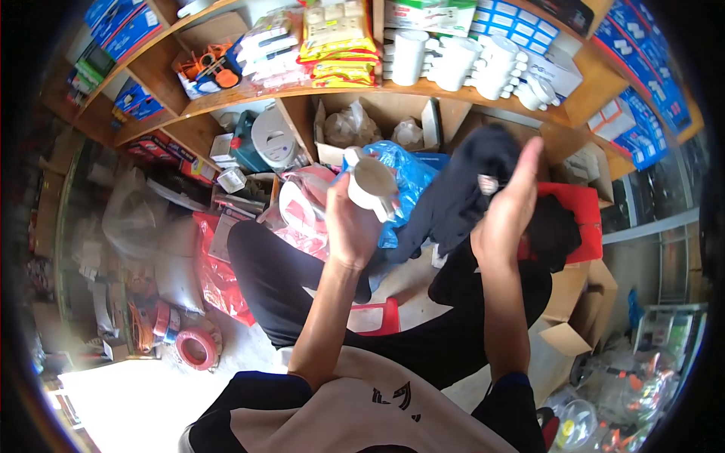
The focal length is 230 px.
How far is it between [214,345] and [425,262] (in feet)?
3.955

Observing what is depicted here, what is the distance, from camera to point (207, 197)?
1.095m

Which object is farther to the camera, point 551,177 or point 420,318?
point 420,318

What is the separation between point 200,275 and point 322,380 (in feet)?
3.216

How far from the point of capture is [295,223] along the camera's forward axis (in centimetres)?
87.9

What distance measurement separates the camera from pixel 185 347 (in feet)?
2.856

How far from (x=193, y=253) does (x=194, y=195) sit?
324mm

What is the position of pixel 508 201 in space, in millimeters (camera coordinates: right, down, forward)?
(128, -23, 177)

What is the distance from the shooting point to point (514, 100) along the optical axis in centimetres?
46.5

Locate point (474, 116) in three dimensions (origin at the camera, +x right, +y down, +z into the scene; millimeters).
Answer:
(410, -413, 727)

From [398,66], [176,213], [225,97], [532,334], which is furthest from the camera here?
[176,213]

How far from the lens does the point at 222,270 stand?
2.951ft

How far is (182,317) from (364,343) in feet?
3.736

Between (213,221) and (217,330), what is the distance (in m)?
0.675

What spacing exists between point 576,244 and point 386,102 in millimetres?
803

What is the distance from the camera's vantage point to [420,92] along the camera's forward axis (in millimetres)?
481

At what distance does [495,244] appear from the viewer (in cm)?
19.9

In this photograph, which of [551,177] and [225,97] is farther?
[551,177]

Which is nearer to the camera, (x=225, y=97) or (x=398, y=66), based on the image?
(x=398, y=66)

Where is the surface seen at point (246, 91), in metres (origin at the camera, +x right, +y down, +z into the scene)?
(-0.298, -0.346, 0.463)

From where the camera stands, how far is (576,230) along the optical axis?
46.1cm

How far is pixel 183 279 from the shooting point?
0.974 metres

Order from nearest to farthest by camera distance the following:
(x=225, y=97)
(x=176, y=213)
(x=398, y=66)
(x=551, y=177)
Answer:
(x=398, y=66) → (x=225, y=97) → (x=551, y=177) → (x=176, y=213)
